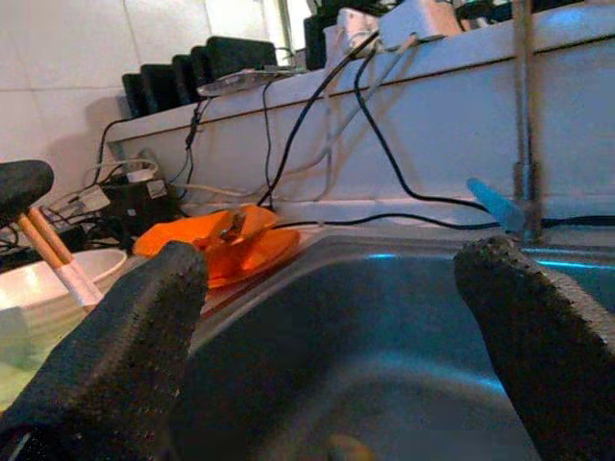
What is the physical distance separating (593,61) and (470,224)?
0.665 feet

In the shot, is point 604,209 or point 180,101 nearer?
point 604,209

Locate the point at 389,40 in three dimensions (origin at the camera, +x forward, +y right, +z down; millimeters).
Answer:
(445, 96, -213)

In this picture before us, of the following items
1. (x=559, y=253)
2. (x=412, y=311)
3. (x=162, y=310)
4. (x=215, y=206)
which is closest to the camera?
(x=162, y=310)

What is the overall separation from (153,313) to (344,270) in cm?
41.9

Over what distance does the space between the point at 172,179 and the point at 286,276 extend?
18.89 inches

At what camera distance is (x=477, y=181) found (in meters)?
0.40

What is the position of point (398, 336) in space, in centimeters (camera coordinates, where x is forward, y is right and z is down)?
(48.6, 11.5, 14.0)

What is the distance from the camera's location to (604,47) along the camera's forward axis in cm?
36.4

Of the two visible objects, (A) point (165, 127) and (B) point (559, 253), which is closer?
(B) point (559, 253)

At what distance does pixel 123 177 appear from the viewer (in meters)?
0.78

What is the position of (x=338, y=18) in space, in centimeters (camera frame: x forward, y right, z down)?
(51.4, 4.2, -27.6)

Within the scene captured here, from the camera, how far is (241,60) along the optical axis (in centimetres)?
73.3

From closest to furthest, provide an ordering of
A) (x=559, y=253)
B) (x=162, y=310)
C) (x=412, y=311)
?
(x=162, y=310) < (x=559, y=253) < (x=412, y=311)

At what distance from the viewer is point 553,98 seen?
399 millimetres

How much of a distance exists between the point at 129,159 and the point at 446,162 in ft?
2.36

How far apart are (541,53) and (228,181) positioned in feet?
1.70

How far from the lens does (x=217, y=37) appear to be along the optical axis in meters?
0.70

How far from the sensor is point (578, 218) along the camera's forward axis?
422mm

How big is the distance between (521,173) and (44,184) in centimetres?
41.9

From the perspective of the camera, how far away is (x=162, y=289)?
7.7 centimetres

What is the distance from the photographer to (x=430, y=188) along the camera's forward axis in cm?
49.5
